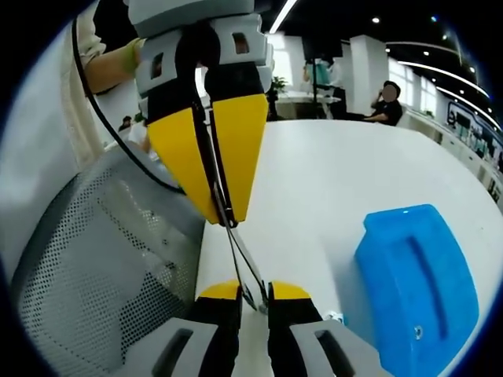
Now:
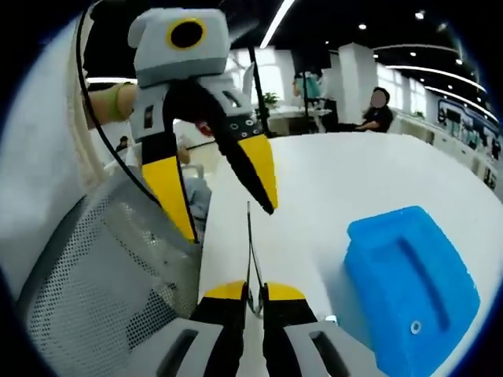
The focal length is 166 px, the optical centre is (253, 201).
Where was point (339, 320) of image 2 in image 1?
[345, 318]
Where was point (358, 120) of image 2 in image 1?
[367, 111]
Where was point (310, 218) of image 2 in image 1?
[320, 206]
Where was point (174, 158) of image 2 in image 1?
moved
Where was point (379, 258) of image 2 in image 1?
[389, 254]
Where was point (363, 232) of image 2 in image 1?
[379, 224]
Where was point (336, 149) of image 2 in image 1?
[346, 137]
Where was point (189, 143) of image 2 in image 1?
hidden
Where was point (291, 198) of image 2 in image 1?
[300, 183]
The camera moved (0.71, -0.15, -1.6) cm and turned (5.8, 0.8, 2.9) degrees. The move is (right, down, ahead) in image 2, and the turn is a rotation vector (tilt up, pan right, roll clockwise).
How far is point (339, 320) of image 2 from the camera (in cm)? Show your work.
Match in image 1: (345, 318)
Lens distortion: too large to triangulate
Depth ≈ 10.9 cm
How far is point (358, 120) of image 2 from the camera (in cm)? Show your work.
Match in image 1: (367, 111)
Lens distortion: too large to triangulate
Depth ≈ 290.6 cm
